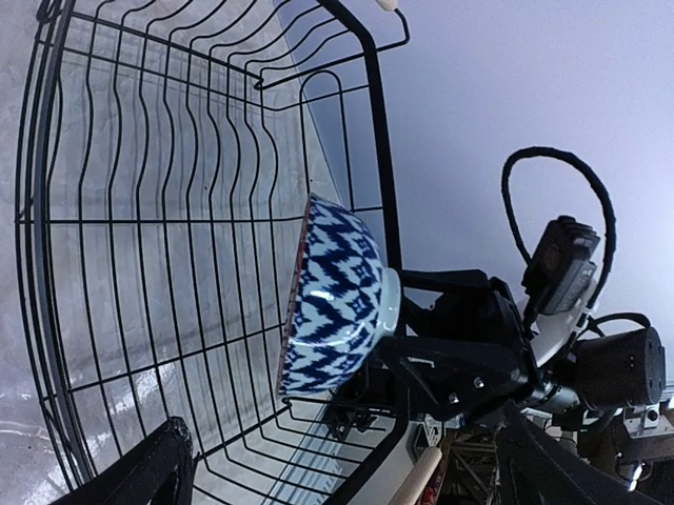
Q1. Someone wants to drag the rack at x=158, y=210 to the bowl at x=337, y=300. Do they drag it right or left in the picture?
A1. right

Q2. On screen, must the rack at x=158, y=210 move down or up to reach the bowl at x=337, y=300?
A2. down

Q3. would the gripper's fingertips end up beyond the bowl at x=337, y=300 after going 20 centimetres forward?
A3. Yes.

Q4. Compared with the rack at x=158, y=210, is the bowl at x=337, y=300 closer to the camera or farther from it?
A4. closer

